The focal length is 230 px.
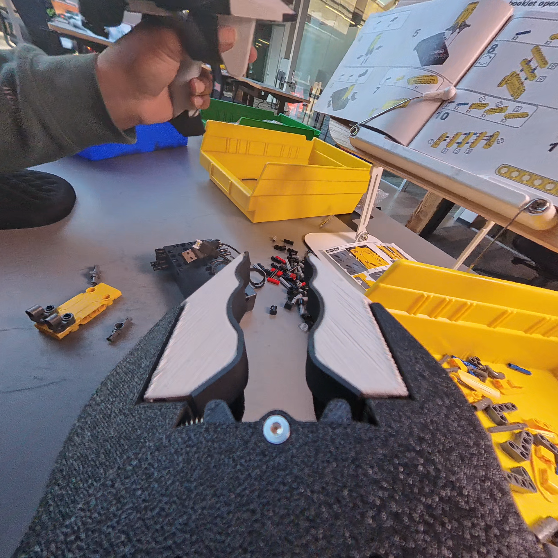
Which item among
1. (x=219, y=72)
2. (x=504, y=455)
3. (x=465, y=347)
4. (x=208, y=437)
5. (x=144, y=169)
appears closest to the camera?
(x=208, y=437)

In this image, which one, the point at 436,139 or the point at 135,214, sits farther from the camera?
the point at 135,214

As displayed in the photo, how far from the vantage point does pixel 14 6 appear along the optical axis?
1753 mm

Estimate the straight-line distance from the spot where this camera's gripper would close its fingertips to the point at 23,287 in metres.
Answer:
0.231

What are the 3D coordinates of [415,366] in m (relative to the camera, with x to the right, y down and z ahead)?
(0.041, 0.026, 0.070)

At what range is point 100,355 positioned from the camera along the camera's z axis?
0.179 metres

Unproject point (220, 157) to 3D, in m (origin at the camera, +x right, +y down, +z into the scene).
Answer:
(-0.119, -0.248, 0.477)

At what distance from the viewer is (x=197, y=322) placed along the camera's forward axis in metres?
0.085

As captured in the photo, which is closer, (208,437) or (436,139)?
(208,437)

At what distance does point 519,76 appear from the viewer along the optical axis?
198 mm

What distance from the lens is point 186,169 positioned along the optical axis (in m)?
0.502

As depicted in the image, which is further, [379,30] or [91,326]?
[379,30]

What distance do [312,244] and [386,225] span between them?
26.1 centimetres

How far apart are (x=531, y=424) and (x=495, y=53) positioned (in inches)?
13.23

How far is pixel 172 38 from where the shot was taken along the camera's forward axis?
22.0 cm

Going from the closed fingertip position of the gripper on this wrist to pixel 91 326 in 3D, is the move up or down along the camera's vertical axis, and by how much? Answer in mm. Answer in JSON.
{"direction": "down", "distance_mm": 54}

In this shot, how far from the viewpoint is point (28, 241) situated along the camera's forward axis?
0.807 feet

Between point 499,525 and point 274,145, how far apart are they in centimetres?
60.1

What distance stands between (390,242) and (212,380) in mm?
482

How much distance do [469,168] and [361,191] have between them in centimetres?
29.0

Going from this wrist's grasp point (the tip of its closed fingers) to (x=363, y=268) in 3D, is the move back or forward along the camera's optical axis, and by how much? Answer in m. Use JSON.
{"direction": "forward", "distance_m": 0.192}

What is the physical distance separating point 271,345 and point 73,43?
360.8 centimetres

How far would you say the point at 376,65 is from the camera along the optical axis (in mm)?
280

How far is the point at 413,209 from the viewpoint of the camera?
3.153 meters

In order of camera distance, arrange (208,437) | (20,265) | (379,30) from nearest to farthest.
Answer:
(208,437) < (20,265) < (379,30)

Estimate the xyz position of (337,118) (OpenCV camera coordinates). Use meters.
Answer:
(0.079, -0.218, 0.317)

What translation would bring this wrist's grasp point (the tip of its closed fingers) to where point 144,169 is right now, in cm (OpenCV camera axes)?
(-25.9, -19.7, 29.9)
